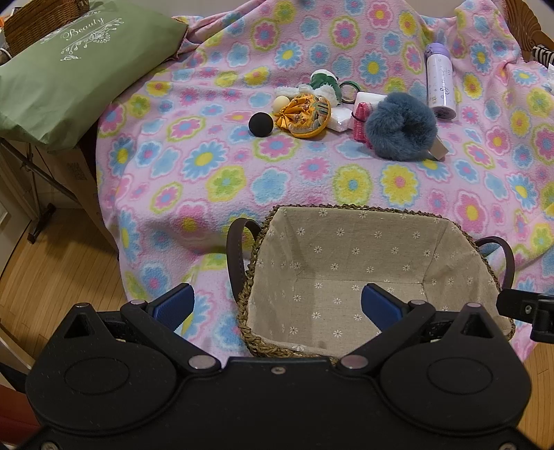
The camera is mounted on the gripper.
Q1. depth of point column 255, row 49
[millimetres] A rough figure will do. Just the number.
A1. 484

Q2. Depth reading at point column 461, row 271? [millimetres] A rough figure will do. Just the number.
A2. 234

Q3. For my depth test, please say which of point column 483, row 114 and point column 202, row 332 is the farther object.
A3. point column 483, row 114

Q4. Give me the range from the camera to point column 314, row 63. [millimetres] A rough figure will do. Just the number.
A4. 473

Q5. Estimate the distance from the camera to point column 316, row 257. [millimetres] A rough figure will do. Just the number.
A5. 313

Q6. how far is it point column 483, row 114 to point column 202, row 332
[millimetres] A rough figure will do. Just the number.
A6. 650

Q7. What is the true 3D distance from point column 373, row 247 to point column 314, row 63? [millimetres] A rough figure will do. Just the number.
A7. 417

Q8. Give the 3D distance separating point column 461, row 271 and point column 255, row 49. [millimetres] A rough figure will do. Just the number.
A8. 576

